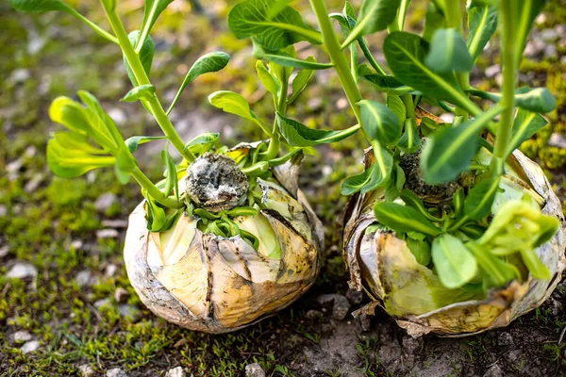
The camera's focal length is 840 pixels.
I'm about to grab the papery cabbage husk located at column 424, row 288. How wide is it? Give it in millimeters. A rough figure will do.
180 millimetres

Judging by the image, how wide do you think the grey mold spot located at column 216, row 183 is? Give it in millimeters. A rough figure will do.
49 millimetres

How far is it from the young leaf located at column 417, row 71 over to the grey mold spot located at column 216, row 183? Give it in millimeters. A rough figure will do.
206 millimetres

